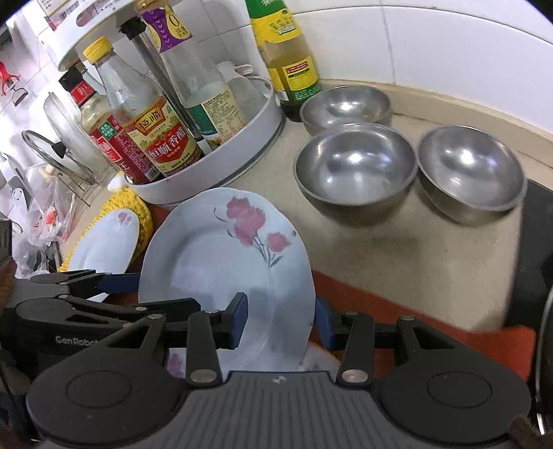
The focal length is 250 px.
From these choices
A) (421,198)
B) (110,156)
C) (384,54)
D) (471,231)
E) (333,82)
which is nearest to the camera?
(471,231)

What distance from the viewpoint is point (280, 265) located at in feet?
0.496

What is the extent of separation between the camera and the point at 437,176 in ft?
0.673

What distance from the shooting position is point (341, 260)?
222 millimetres

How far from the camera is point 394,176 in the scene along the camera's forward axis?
0.208m

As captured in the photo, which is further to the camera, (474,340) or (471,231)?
(471,231)

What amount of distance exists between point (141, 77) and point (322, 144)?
215mm

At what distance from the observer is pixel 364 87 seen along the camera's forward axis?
0.282m

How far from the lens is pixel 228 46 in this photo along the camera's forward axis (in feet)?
1.284

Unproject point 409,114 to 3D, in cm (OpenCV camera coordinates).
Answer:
(18.3, -17.7, 29.7)

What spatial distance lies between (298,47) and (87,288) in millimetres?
366

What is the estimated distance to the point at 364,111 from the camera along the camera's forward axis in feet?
0.919

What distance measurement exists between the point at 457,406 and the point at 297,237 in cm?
11.8

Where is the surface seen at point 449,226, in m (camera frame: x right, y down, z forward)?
(0.158, -0.014, 0.202)

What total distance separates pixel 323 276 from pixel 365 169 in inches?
4.35

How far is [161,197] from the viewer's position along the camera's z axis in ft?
1.083

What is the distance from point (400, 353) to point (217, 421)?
2.42 inches

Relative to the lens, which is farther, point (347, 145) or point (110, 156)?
point (110, 156)

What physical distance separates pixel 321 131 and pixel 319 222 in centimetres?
9.3

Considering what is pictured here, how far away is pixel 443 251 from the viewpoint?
191 millimetres

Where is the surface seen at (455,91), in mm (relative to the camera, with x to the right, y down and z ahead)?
(226, -191, 229)

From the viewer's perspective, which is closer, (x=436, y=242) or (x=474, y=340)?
(x=474, y=340)

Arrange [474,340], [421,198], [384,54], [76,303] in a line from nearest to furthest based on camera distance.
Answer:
[76,303] < [474,340] < [421,198] < [384,54]
